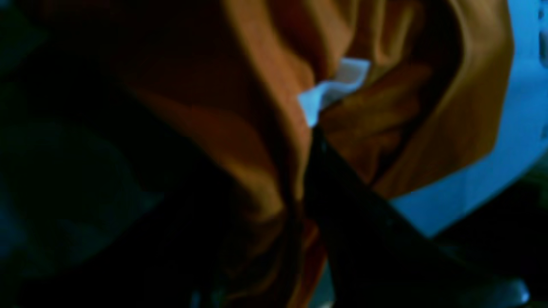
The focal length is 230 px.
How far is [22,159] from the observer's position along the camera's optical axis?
3.06 inches

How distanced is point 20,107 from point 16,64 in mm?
14

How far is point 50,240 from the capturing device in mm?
86

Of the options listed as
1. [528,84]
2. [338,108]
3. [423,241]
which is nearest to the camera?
[423,241]

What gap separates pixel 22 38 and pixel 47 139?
0.106 feet

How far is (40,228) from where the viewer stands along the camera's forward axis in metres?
0.08

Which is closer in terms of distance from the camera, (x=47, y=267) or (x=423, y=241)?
(x=423, y=241)

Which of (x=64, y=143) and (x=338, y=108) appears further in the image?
(x=338, y=108)

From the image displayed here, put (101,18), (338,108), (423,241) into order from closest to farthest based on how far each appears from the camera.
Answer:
(423,241) < (101,18) < (338,108)

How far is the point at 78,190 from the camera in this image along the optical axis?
0.286ft

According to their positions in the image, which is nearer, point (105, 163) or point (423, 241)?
point (423, 241)

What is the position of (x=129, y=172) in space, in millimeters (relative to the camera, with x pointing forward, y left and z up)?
(94, 61, -7)

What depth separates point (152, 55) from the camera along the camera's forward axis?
82mm

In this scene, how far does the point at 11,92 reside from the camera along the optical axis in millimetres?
73

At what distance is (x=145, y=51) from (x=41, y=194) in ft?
0.21

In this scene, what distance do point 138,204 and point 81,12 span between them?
0.07 metres

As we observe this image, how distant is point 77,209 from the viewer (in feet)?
0.29

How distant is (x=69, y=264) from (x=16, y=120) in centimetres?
5.7

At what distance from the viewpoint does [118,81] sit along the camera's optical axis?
0.08 m

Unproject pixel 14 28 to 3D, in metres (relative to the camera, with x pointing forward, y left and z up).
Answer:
(0.070, 0.082, 0.040)

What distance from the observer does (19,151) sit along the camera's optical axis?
7.7cm

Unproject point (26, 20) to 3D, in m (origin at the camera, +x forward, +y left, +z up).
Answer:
(0.071, 0.080, 0.043)
